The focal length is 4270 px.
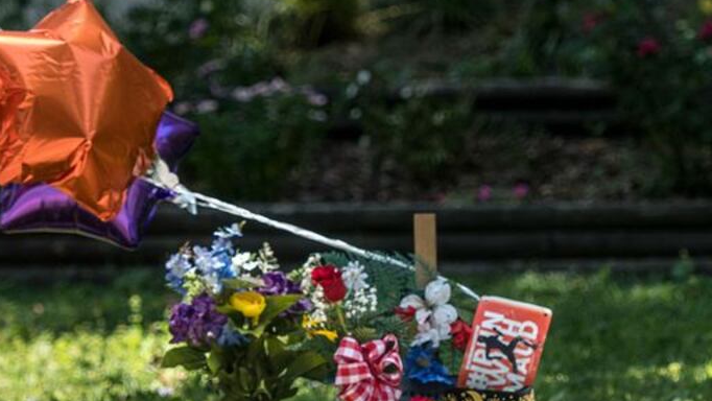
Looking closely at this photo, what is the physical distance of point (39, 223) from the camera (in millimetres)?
10442

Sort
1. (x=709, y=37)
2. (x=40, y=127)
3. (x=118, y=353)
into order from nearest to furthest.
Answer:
(x=40, y=127)
(x=118, y=353)
(x=709, y=37)

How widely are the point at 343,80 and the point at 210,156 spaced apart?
127 cm

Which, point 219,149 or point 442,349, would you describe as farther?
point 219,149

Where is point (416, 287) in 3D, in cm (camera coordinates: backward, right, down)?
(-1041, 15, 21)

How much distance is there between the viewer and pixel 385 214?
16.9 m

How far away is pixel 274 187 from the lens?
58.4 feet

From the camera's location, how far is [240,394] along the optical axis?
412 inches

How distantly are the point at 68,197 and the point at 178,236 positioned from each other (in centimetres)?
717

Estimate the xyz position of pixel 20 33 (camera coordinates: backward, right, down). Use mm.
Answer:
(-9999, -785, -390)

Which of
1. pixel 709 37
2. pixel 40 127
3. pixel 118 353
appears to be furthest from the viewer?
pixel 709 37

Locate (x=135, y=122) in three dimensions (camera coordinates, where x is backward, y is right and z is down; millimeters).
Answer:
(-10123, -523, -184)

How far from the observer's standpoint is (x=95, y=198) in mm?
9963

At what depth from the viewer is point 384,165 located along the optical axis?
18515 millimetres

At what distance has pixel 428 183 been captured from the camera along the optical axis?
717 inches

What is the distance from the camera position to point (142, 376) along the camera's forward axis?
13730 mm

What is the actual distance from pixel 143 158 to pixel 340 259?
0.55 meters

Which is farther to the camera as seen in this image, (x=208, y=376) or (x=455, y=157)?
(x=455, y=157)

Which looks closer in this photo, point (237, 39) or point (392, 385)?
point (392, 385)

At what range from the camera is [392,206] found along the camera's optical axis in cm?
1699

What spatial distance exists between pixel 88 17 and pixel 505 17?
416 inches

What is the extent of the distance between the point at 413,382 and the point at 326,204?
692 cm

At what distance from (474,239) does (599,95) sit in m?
1.67
